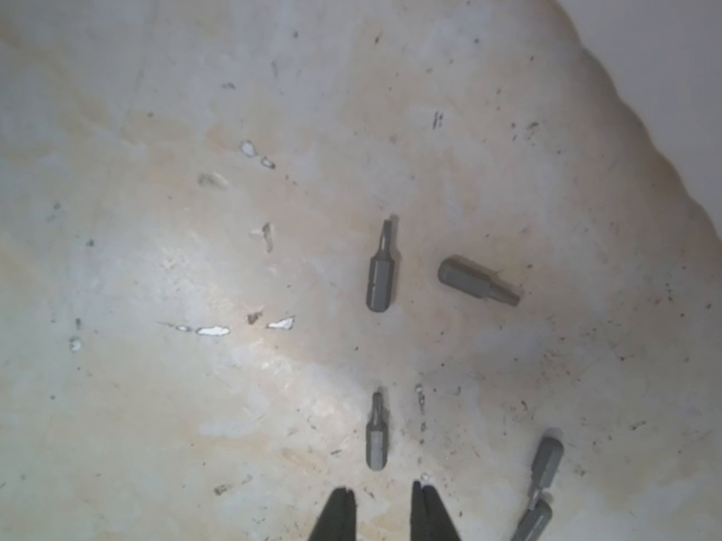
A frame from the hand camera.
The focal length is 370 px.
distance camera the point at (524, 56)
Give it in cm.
9.8 centimeters, roughly.
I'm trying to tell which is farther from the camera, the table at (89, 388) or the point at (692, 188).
The farther one is the table at (89, 388).
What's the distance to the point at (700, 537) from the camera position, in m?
0.130 meters.
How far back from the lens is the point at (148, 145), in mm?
109 millimeters, roughly.
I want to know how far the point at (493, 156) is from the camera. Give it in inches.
That's 4.1 inches.
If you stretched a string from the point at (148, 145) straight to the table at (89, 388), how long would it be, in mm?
Estimated: 77 millimeters.
